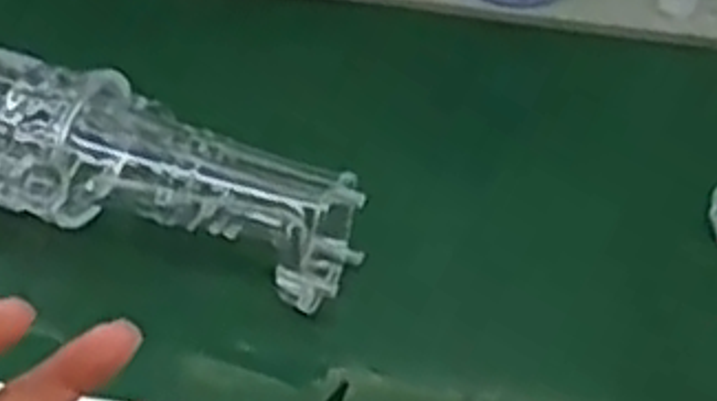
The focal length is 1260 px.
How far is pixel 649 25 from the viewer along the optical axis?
73.2cm

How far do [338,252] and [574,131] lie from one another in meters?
0.192

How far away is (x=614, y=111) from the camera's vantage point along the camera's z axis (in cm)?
69.2

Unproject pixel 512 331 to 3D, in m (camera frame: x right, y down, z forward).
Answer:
(0.082, 0.070, 0.675)

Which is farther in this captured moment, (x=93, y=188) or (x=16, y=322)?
(x=93, y=188)

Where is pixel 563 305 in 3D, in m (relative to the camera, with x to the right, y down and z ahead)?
(0.108, 0.055, 0.672)

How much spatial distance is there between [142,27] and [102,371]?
18.62 inches

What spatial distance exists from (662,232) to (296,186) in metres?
0.221

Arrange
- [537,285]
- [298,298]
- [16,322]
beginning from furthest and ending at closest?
[537,285] > [298,298] > [16,322]

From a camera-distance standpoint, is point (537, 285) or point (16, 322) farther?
point (537, 285)

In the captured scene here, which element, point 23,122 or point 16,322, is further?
point 23,122

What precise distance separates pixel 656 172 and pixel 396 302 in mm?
156

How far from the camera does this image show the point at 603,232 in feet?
2.222

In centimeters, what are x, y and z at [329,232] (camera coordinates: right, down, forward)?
(-1.3, 1.4, 56.1)

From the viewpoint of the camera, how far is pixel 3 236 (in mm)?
596

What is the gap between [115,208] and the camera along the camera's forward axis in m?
0.596

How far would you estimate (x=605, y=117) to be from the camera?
0.693m

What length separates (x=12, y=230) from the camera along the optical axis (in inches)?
23.29

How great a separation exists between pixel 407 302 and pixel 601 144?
13.6 centimetres

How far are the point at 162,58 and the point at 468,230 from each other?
0.742 ft

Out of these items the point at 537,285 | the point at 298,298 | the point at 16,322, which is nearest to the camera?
the point at 16,322

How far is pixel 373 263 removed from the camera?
0.716 m

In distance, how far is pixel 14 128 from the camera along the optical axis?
1.746ft
